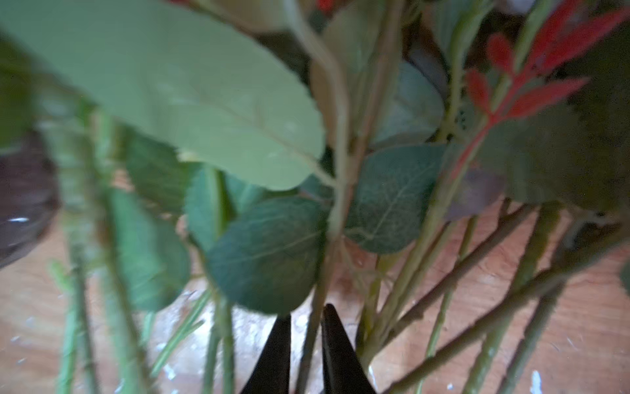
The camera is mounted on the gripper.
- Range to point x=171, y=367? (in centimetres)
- Around 12.4 centimetres.
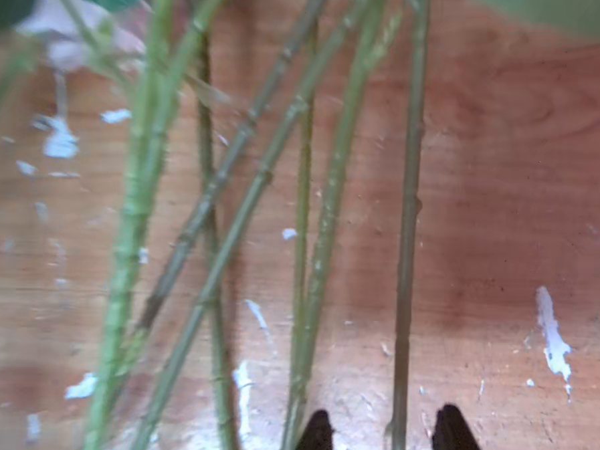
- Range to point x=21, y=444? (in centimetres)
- Around 17.7 centimetres.
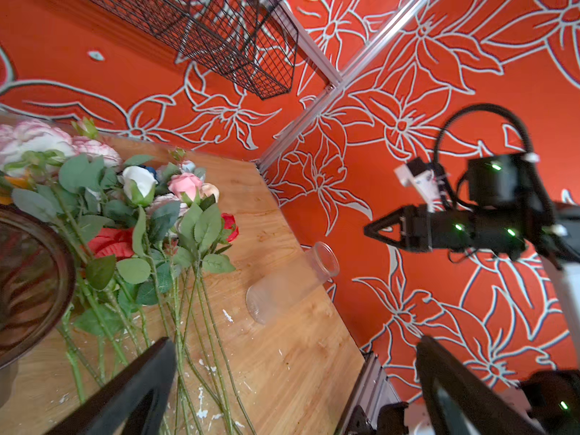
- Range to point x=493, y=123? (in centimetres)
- Around 59.7 centimetres.
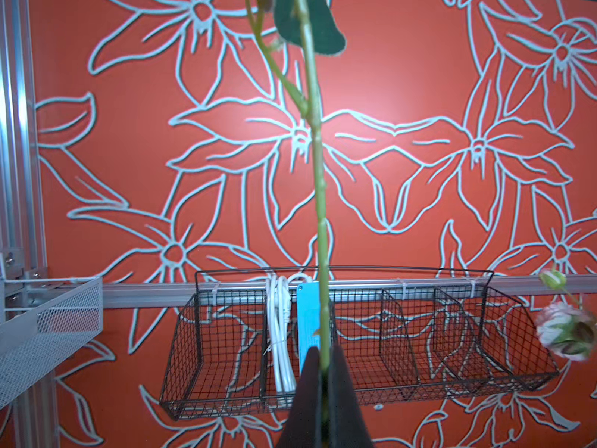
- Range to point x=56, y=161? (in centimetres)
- Around 45.7 centimetres.
